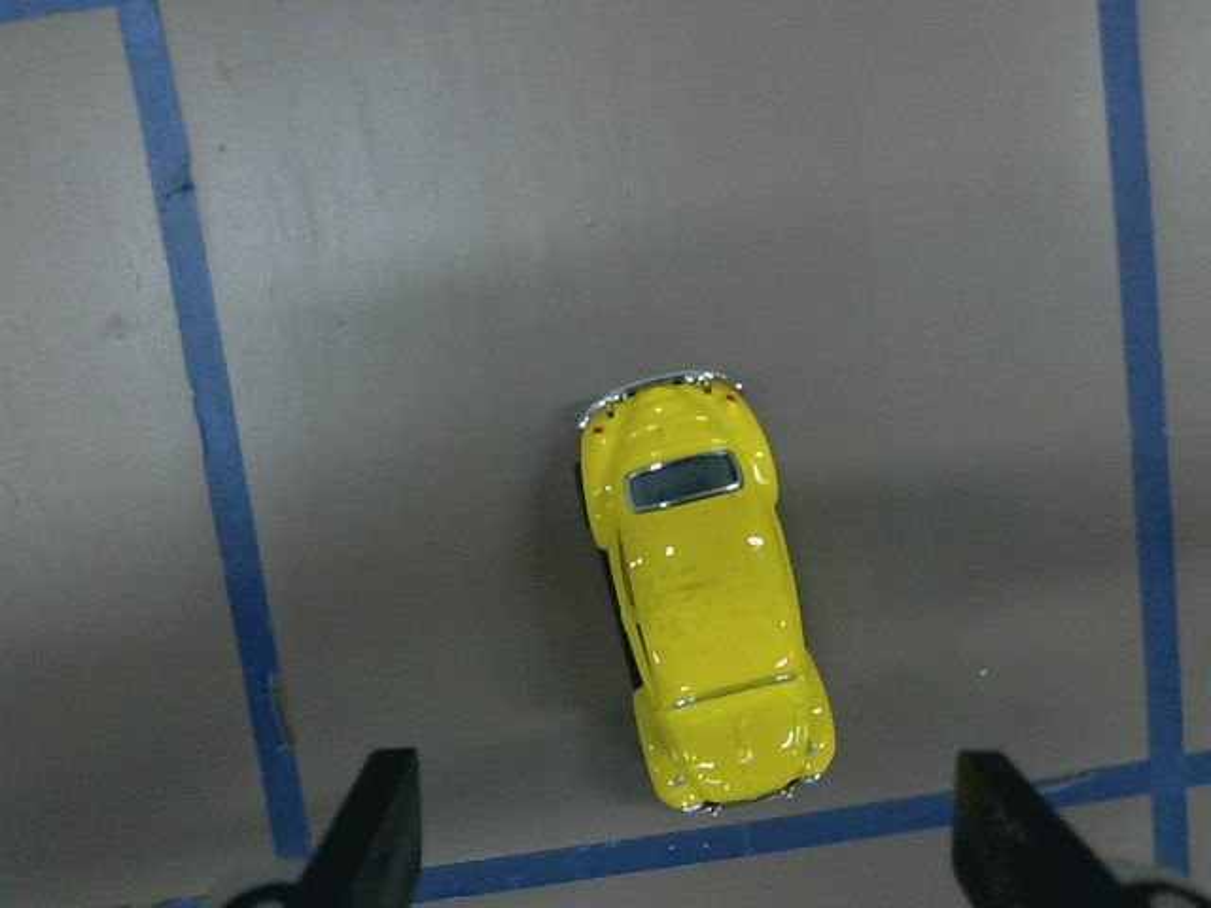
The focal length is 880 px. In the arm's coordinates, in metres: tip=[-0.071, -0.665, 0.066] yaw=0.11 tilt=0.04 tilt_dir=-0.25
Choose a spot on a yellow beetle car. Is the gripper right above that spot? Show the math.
Yellow beetle car: pixel (678, 473)
Spot straight below the gripper: (660, 693)
Offset right in the picture ~ 0.004 m
Offset up in the picture ~ 0.049 m
Picture right, in the arm's axes = (cos(yaw), sin(yaw)) = (cos(0.11), sin(0.11)) = (0.994, 0.110)
Picture up, in the arm's axes = (-sin(yaw), cos(yaw)) = (-0.110, 0.994)
Move = offset right * picture right + offset up * picture up = 0.004 * (0.994, 0.110) + 0.049 * (-0.110, 0.994) = (-0.001, 0.049) m
New position = tip + move = (-0.071, -0.665) + (-0.001, 0.049) = (-0.072, -0.616) m
Distance to move = sqrt((-0.001)**2 + 0.049**2) = 0.049 m
Lined up (within 0.02 m)? 0.049 >= 0.02, so no
